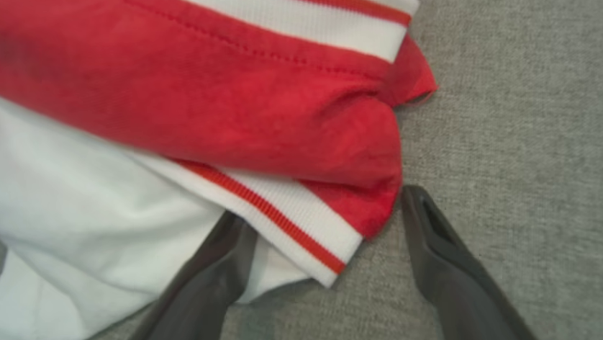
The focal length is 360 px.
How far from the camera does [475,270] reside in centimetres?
7.2

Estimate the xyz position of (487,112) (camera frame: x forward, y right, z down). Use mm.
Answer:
(103, 56, -17)

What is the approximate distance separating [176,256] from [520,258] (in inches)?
3.52

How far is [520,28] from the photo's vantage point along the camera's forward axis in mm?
115

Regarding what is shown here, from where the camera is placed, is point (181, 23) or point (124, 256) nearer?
point (181, 23)

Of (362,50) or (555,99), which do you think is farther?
(555,99)

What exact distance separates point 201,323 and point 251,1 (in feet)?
0.211

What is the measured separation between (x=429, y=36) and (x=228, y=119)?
0.279ft

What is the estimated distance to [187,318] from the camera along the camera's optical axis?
0.220ft

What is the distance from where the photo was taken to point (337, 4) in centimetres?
7.3

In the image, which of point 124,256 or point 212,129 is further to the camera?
point 124,256

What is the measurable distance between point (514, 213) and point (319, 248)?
52 millimetres

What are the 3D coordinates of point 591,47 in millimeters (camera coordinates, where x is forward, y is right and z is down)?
(106, 92, -39)

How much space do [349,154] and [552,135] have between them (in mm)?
64

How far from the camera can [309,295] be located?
0.312 ft

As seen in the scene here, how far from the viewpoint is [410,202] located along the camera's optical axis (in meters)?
0.091

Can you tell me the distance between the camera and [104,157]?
96 millimetres

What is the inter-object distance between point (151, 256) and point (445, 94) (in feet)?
0.327

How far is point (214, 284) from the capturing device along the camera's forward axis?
2.98 inches

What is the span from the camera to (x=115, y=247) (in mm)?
98

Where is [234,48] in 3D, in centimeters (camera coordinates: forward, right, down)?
(7.3, -1.4, -2.5)
